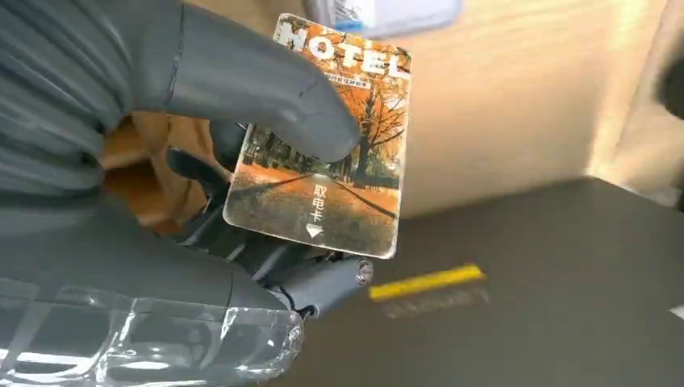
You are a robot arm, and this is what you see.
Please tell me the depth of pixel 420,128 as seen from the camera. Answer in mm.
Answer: 276 mm
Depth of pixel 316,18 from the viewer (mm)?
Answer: 206 mm
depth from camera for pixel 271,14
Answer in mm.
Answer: 210 mm
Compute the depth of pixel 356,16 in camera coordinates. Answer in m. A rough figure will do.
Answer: 0.21 m
